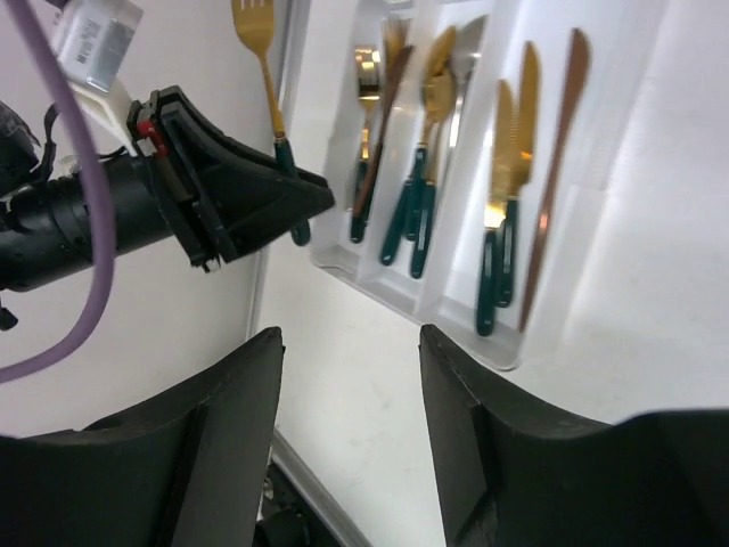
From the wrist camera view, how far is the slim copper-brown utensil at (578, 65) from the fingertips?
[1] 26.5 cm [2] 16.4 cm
1
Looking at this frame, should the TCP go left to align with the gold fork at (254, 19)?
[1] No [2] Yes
2
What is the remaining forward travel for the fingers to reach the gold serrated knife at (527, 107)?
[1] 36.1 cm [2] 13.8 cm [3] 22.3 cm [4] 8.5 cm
3
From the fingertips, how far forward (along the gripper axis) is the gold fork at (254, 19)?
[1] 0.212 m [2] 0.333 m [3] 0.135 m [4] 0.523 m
1
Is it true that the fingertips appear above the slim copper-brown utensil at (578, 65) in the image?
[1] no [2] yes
1
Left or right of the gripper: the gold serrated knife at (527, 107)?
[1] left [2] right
2
